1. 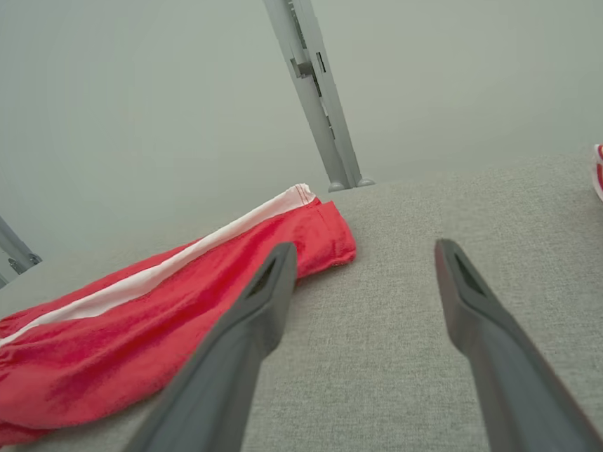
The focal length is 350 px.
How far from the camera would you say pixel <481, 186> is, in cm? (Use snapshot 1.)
33.1
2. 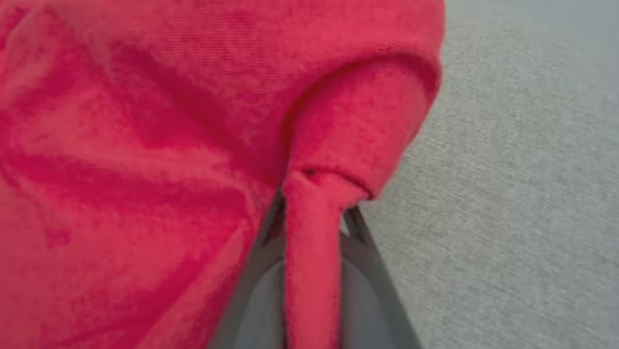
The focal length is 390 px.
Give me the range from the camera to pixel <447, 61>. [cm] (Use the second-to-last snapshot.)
57.1
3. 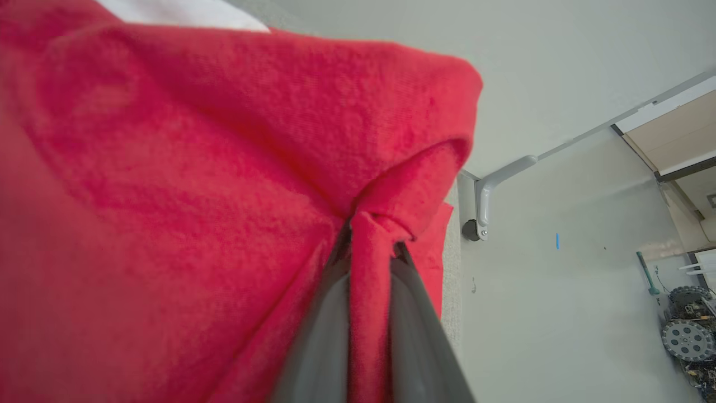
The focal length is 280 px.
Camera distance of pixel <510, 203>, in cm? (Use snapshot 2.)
16.1
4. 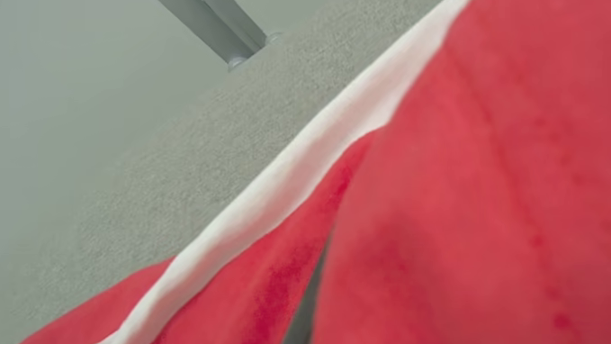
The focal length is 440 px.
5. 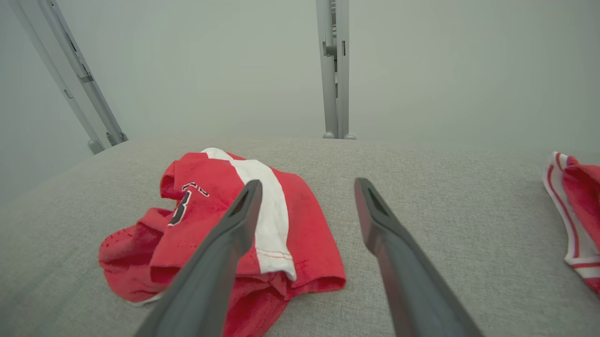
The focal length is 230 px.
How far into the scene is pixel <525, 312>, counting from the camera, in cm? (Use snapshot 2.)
13.6
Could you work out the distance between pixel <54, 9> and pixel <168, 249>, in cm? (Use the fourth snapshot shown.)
49.5
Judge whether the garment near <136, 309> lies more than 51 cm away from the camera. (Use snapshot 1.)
No
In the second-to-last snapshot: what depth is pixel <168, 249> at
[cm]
23.6
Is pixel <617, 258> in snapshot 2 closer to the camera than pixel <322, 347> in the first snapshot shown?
Yes
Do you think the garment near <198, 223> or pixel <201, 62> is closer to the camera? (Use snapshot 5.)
garment near <198, 223>
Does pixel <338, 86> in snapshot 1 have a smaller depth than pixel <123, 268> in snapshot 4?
No
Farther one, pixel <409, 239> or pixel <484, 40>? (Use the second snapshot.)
pixel <484, 40>
